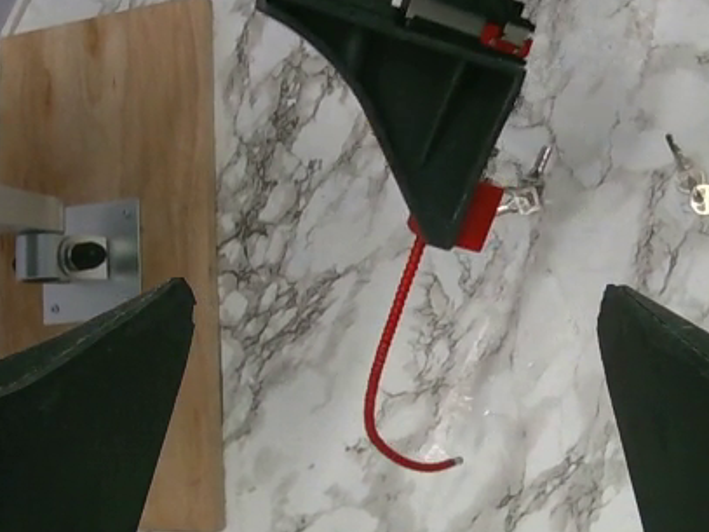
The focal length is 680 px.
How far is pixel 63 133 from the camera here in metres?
0.630

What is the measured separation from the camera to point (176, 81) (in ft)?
1.937

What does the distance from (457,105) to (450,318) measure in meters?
0.270

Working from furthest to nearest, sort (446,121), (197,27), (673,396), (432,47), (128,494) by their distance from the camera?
(197,27), (446,121), (432,47), (128,494), (673,396)

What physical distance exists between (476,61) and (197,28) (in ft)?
1.349

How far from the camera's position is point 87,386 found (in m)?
0.111

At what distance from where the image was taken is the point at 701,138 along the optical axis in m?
0.446

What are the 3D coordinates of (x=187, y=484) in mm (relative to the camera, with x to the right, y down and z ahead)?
(-131, 171, 567)

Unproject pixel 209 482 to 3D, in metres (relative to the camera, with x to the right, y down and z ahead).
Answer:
(-0.112, 0.169, 0.561)

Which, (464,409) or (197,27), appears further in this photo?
(197,27)

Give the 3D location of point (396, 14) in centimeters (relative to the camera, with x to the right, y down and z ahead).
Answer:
(1.5, -8.8, 23.3)

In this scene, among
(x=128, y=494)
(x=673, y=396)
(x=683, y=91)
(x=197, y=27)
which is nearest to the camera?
(x=673, y=396)

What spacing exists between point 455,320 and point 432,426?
0.261 ft

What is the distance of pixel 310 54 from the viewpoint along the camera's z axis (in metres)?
0.559

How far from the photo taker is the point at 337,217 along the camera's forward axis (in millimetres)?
543

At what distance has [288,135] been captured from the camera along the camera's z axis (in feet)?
1.845

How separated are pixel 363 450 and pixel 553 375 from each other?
15.4cm

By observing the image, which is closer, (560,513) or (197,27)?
(560,513)

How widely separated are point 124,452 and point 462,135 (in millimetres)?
181

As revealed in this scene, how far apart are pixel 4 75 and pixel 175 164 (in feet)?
0.704

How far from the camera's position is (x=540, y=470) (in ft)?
1.569

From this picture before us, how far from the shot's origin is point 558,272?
47.9cm

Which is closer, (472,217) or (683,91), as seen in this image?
(472,217)
